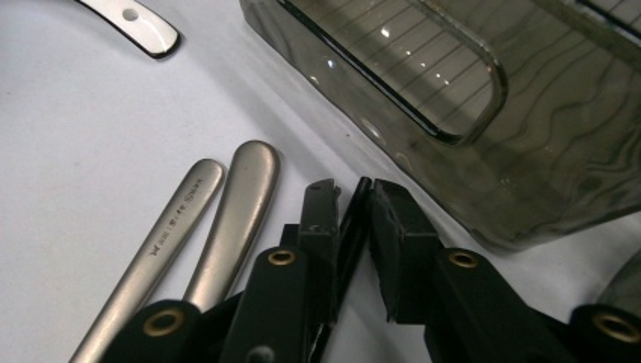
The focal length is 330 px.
Prompt: camera distance: pixel (x=292, y=108) less than pixel (x=377, y=344)?
Response: No

Prompt: Would you say pixel (x=167, y=223) lies more than 5 cm from where the camera is?
Response: Yes

Prompt: Can you tell how far pixel (x=396, y=173) is from the camera (cm)?
Response: About 12.0 cm

Prompt: What depth would a depth sensor at the camera report for pixel (x=233, y=70) (cm)?
Response: About 13.9 cm

Prompt: How much distance separates the camera from pixel (x=27, y=192) (cm)?
Response: About 12.0 cm

Prompt: distance camera pixel (x=61, y=288)
(in cm)
Response: About 10.7 cm

Prompt: What's the spatial distance between pixel (x=27, y=192) and pixel (x=61, y=288) (cm)?
Response: About 4.0 cm

Prompt: From pixel (x=167, y=223), how far is pixel (x=396, y=173) (cm)?
Response: About 8.2 cm

